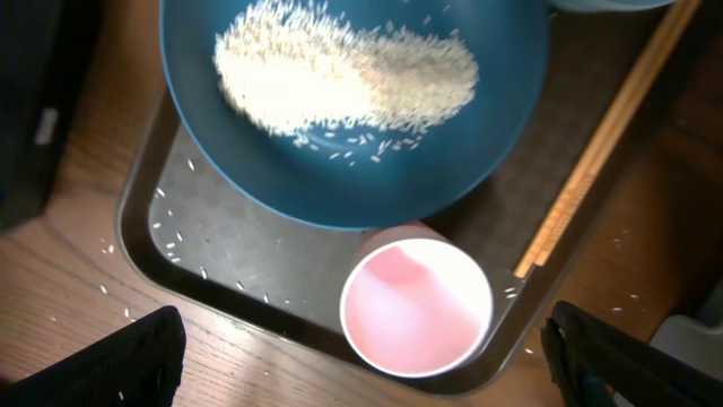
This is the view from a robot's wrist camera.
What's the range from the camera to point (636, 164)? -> 25.8 cm.
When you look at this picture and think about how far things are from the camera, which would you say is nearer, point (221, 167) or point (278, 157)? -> Point (221, 167).
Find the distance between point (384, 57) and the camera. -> 22.8 cm.
